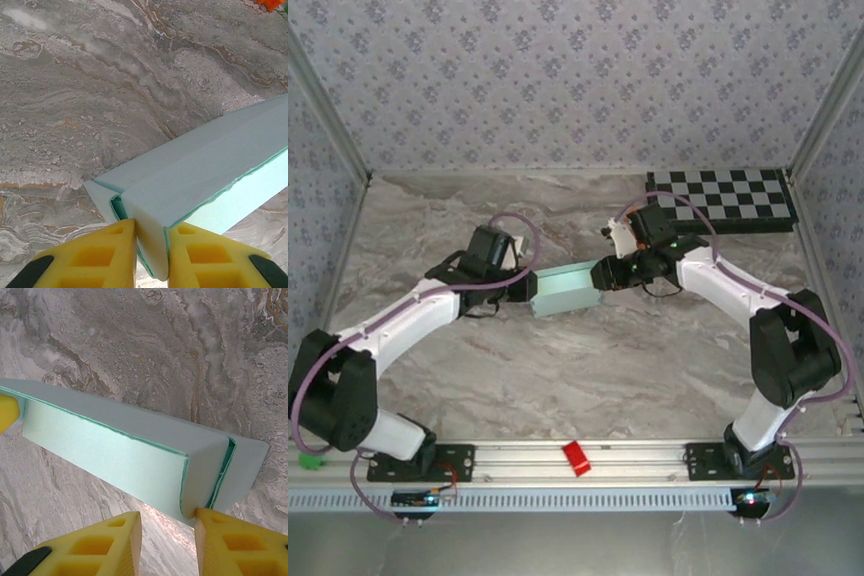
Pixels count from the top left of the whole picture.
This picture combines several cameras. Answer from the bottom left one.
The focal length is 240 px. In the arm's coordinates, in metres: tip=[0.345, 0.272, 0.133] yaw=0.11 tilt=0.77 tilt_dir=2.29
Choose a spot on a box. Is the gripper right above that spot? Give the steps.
Box: pixel (123, 450)
Spot straight below the gripper: (170, 520)
Error right in the picture ~ -0.022 m
Error up in the picture ~ 0.029 m
Picture right, in the arm's axes = (cos(yaw), sin(yaw)) = (cos(0.11), sin(0.11)) = (0.994, 0.110)
Picture up, in the arm's axes = (-sin(yaw), cos(yaw)) = (-0.110, 0.994)
Move = error right * picture right + error up * picture up = -0.022 * (0.994, 0.110) + 0.029 * (-0.110, 0.994) = (-0.025, 0.026) m
Target = tip + move = (0.345, 0.272) + (-0.025, 0.026) = (0.320, 0.298) m
Length of the move = sqrt((-0.025)**2 + 0.026**2) = 0.036 m
Lined up (within 0.02 m)? 0.036 >= 0.02, so no
